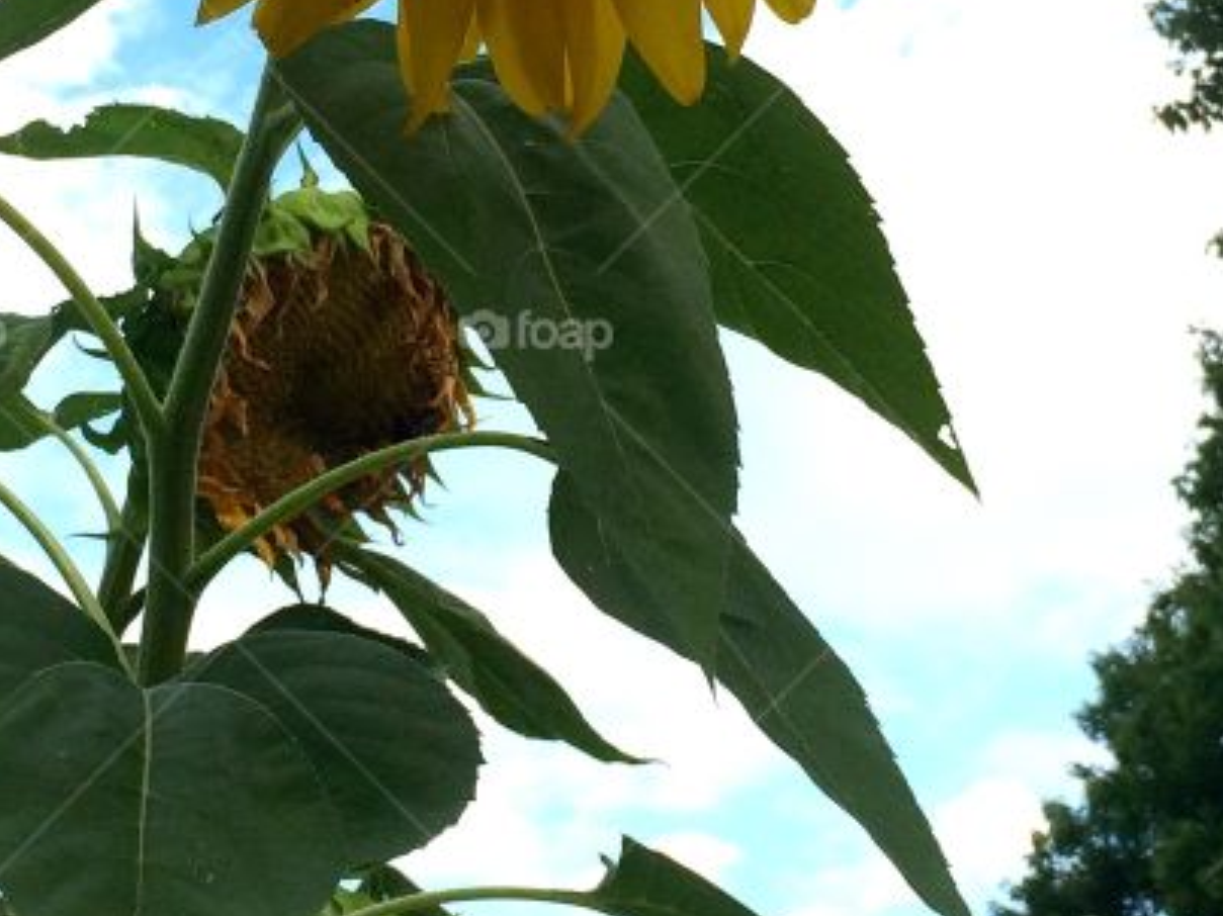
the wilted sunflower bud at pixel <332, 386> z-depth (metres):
1.3
